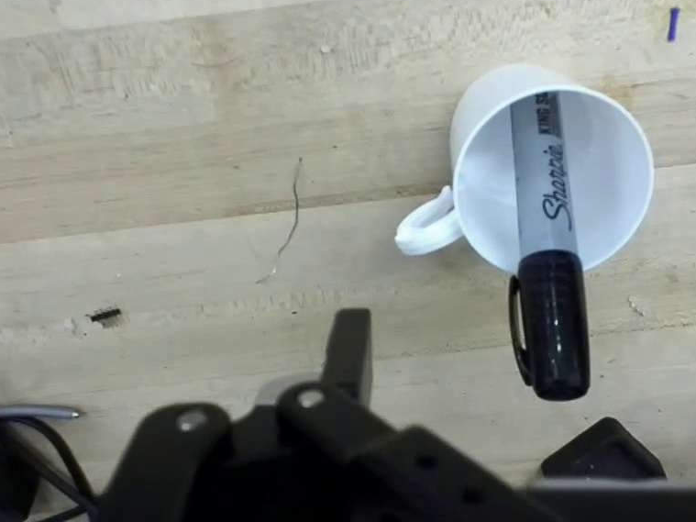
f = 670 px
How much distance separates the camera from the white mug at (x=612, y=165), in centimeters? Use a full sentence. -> Along the camera's viewing axis, the white mug at (x=612, y=165) is 25.3 centimeters out.
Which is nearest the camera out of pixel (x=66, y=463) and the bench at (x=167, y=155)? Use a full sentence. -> Between the bench at (x=167, y=155) and pixel (x=66, y=463), the nearer to the camera turns out to be the bench at (x=167, y=155).
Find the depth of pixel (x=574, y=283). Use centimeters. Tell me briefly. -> The camera sees pixel (x=574, y=283) at a depth of 22.6 centimeters.
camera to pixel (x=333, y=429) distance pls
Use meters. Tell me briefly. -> Pixel (x=333, y=429) is at a depth of 0.108 meters.
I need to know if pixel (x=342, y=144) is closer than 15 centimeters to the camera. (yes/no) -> no
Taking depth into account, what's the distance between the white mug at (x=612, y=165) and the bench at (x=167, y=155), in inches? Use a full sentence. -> The distance from the white mug at (x=612, y=165) to the bench at (x=167, y=155) is 8.0 inches.
